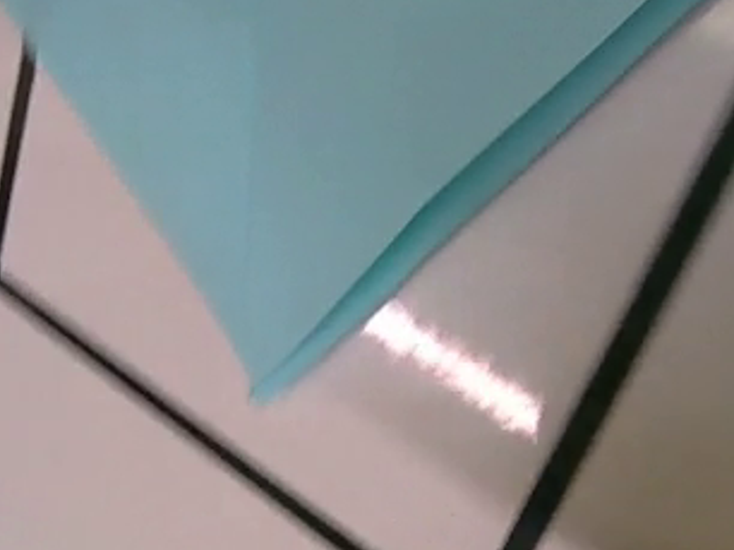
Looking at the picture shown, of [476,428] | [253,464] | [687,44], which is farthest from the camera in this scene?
[253,464]

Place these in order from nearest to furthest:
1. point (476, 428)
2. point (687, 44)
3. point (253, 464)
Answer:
point (687, 44), point (476, 428), point (253, 464)

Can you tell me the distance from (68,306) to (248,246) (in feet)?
0.13

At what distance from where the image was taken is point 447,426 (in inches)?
4.66

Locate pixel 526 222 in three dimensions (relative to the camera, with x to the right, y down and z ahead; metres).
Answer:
(0.018, -0.006, 0.108)

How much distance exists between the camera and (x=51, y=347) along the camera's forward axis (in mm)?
156

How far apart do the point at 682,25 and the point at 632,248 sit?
23 mm

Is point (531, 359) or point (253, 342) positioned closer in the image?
point (531, 359)

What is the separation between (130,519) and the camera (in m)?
0.15

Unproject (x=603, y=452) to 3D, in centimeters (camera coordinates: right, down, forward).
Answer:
(2.7, 2.0, 10.9)

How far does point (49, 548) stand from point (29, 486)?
0.01 meters

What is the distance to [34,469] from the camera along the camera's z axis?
16.4cm

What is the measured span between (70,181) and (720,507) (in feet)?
0.34

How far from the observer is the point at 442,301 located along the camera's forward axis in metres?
0.12

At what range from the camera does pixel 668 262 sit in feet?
0.33

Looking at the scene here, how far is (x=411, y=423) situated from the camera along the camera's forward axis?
12.1 centimetres

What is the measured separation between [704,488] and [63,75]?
106 mm

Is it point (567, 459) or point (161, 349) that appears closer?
point (567, 459)

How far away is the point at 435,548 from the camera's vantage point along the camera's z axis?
0.12 metres

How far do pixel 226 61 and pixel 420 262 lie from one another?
38mm

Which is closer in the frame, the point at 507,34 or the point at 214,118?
the point at 507,34

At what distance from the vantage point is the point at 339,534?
0.13 meters

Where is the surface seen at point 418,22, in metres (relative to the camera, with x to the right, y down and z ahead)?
(0.006, -0.029, 0.111)
